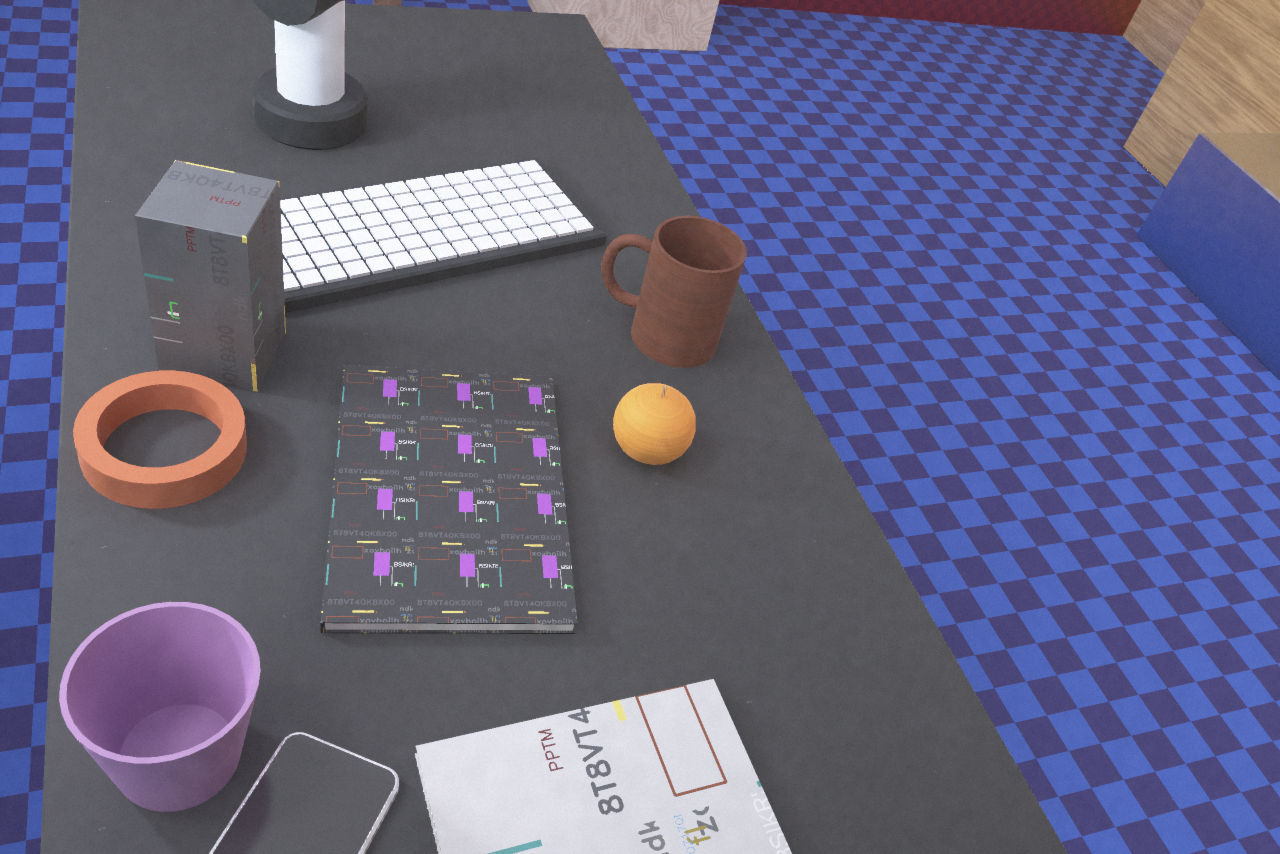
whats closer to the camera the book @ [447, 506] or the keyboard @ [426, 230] The book.
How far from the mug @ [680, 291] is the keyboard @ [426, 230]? 23.7 cm.
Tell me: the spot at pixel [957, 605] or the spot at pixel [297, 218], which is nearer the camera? The spot at pixel [297, 218].
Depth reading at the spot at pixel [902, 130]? 285.5 cm.
